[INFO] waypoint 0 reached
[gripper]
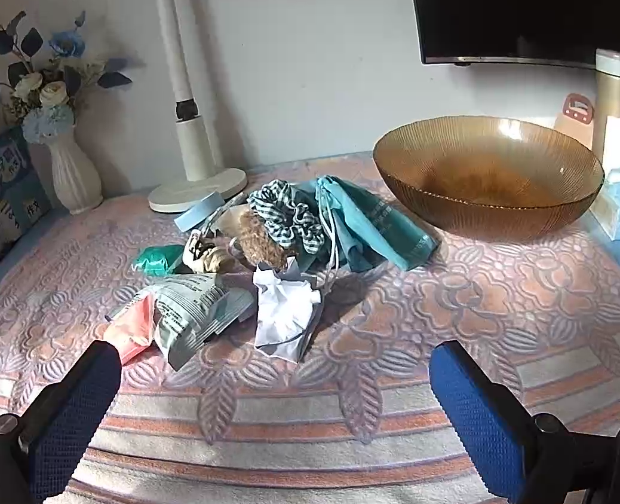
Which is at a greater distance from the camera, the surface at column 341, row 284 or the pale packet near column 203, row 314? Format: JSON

{"estimate": "surface at column 341, row 284"}

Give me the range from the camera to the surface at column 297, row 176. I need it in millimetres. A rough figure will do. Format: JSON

{"estimate_mm": 570}

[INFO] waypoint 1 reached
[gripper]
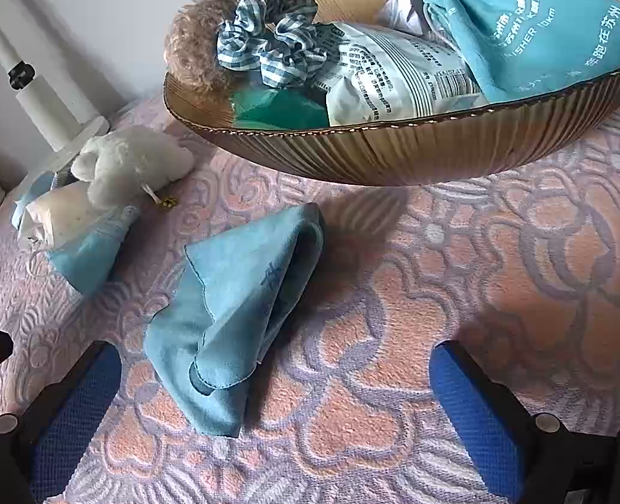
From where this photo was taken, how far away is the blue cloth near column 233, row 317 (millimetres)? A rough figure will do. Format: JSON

{"estimate_mm": 120}

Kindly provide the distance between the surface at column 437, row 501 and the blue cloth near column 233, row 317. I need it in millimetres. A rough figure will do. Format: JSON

{"estimate_mm": 90}

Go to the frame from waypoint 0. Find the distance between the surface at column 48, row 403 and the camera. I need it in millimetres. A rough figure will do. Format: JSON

{"estimate_mm": 65}

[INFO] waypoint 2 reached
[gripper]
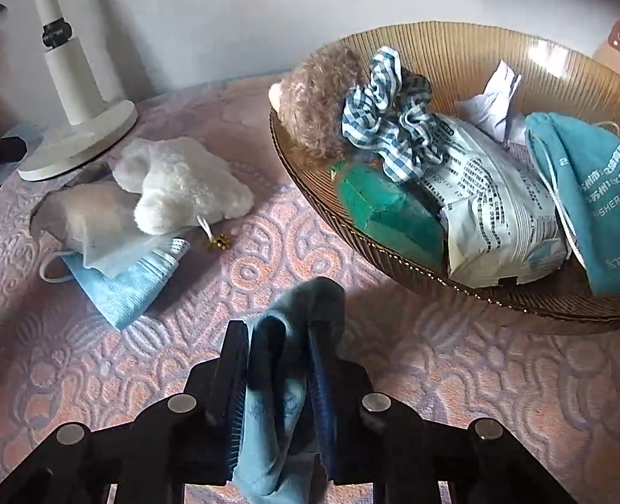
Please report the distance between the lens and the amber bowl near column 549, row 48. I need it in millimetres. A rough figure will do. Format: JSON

{"estimate_mm": 216}

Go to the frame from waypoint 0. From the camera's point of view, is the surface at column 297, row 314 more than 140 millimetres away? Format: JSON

{"estimate": true}

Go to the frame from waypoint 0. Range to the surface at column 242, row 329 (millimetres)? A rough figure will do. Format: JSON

{"estimate_mm": 322}

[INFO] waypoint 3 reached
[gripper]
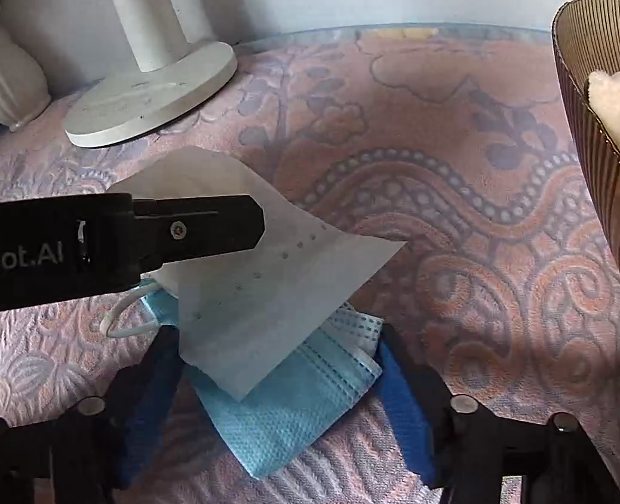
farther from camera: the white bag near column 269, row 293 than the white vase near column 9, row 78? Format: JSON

{"estimate": false}

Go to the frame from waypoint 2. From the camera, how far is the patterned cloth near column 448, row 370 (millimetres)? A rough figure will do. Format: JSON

{"estimate_mm": 152}

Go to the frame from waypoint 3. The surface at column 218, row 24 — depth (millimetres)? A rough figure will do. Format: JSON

{"estimate_mm": 306}

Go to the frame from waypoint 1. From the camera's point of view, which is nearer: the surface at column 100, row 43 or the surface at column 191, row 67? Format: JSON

{"estimate": "surface at column 191, row 67"}

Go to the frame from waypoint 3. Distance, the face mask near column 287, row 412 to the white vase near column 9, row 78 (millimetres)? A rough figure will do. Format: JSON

{"estimate_mm": 475}

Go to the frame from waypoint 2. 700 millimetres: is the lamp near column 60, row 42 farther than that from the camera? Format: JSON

{"estimate": false}

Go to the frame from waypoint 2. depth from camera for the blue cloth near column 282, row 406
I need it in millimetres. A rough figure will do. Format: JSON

{"estimate_mm": 113}

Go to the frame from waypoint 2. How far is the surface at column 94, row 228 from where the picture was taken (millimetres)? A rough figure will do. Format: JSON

{"estimate_mm": 188}

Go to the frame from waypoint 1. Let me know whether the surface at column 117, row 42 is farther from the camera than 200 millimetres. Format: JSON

{"estimate": true}

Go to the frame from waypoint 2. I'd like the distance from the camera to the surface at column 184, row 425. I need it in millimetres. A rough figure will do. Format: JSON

{"estimate_mm": 68}

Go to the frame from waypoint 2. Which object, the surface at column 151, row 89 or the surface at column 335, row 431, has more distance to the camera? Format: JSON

{"estimate": "surface at column 151, row 89"}

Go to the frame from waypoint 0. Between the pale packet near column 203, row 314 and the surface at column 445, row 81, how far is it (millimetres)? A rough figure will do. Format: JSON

{"estimate_mm": 558}

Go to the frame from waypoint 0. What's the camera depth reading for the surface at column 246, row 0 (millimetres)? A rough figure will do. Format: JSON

{"estimate_mm": 499}

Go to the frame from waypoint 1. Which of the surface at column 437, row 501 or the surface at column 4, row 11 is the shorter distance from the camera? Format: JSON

{"estimate": "surface at column 437, row 501"}

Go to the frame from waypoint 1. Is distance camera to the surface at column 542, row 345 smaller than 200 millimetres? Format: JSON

{"estimate": true}

